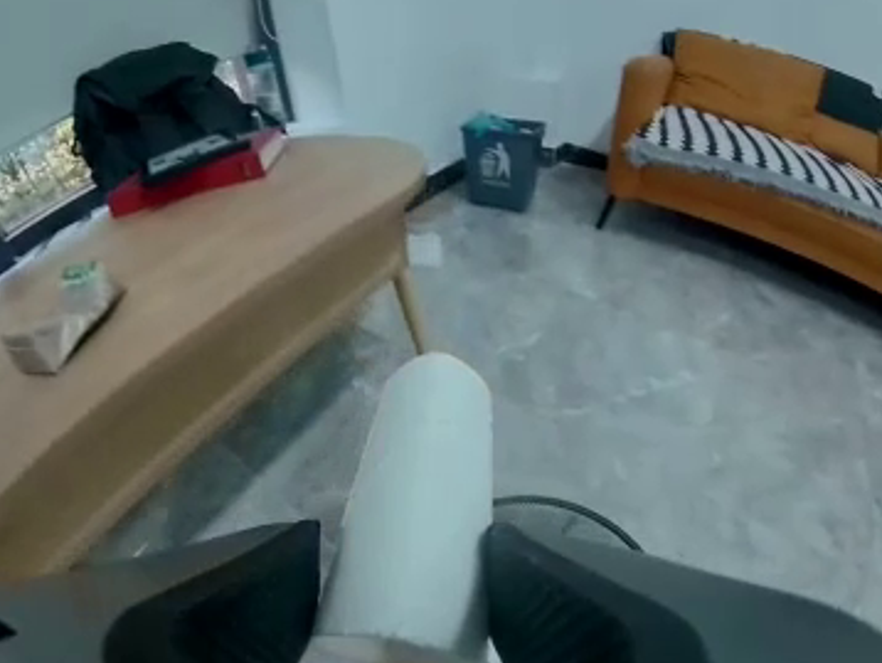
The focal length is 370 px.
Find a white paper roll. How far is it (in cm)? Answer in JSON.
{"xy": [400, 602], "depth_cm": 7.9}
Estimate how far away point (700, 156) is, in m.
0.719
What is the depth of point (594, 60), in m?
1.162
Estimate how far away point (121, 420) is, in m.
0.230
